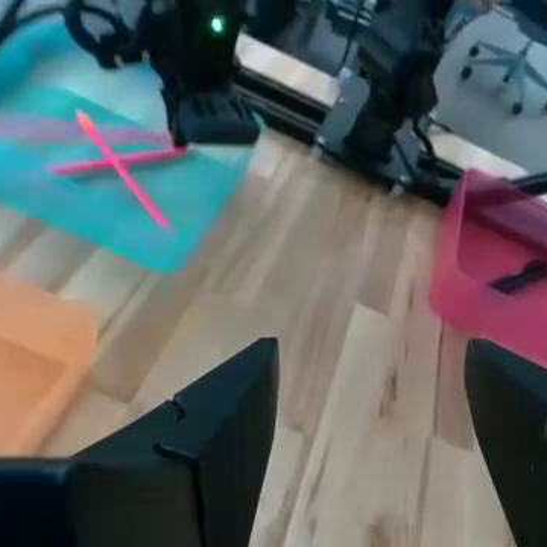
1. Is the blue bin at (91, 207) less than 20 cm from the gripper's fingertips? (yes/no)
No
